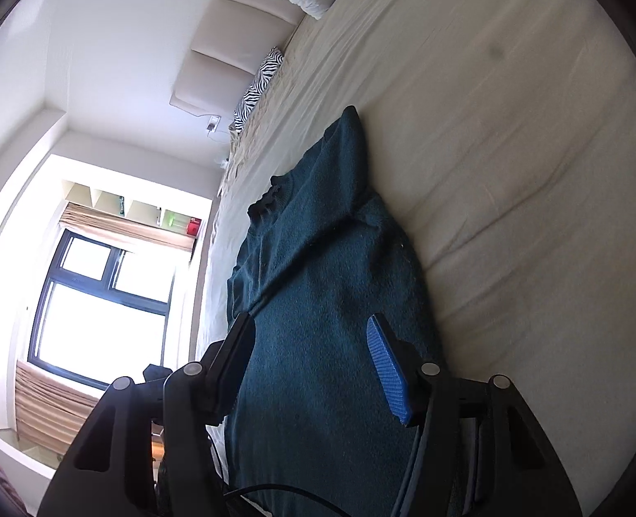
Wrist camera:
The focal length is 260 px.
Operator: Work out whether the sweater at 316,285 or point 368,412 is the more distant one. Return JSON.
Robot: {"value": "sweater at 316,285"}
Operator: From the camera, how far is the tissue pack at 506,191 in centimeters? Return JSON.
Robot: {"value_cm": null}
